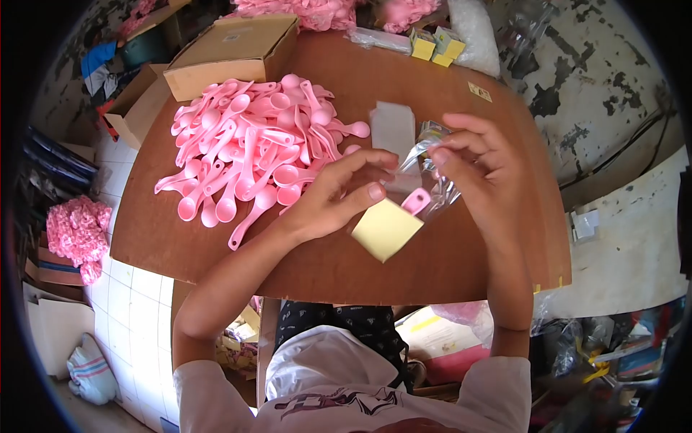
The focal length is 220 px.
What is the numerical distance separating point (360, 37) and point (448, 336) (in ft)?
4.341

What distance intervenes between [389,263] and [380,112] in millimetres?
288

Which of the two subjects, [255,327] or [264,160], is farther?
[255,327]

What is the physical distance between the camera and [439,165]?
0.606 ft

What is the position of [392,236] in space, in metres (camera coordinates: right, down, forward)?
(0.044, 0.016, 0.259)

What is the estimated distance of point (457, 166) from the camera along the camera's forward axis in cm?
17.5

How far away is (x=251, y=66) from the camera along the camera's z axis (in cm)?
30.4

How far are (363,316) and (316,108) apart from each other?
0.422m

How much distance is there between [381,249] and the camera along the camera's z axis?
0.922 feet

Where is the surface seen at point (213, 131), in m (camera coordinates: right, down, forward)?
(-0.229, -0.147, 0.285)

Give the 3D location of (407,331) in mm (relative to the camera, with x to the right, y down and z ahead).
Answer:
(281, 592, 1096)

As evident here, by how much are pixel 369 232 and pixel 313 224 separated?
7.4 centimetres

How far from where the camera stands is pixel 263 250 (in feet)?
0.759

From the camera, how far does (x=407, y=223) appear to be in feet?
0.780

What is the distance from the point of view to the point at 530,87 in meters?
1.046

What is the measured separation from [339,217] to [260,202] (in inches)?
6.39

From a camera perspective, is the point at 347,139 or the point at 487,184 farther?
the point at 347,139

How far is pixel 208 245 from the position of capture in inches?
11.52

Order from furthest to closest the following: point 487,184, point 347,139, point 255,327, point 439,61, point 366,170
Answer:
point 255,327 > point 439,61 > point 347,139 > point 366,170 > point 487,184

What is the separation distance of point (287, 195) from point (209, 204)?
0.446 ft

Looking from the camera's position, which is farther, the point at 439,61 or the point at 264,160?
the point at 439,61

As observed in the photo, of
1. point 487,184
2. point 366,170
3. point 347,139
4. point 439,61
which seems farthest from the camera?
point 439,61

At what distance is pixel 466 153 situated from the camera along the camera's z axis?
0.648 feet
